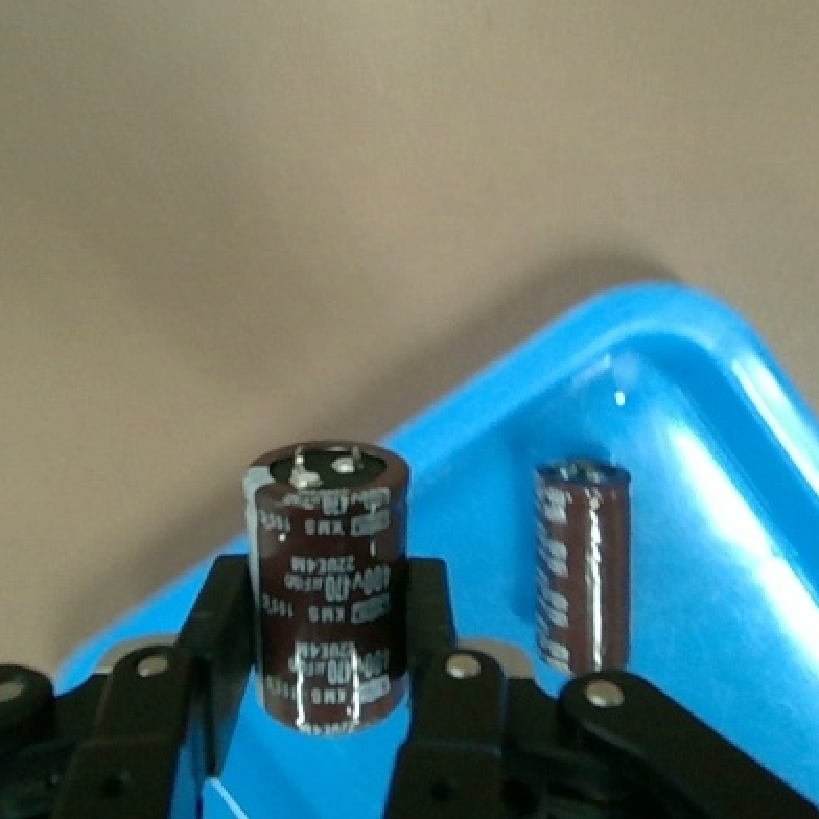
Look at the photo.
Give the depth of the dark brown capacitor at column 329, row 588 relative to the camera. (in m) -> Around 0.138m
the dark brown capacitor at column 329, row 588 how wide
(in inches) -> Around 1.1in
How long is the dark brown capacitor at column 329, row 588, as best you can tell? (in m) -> Around 0.052m
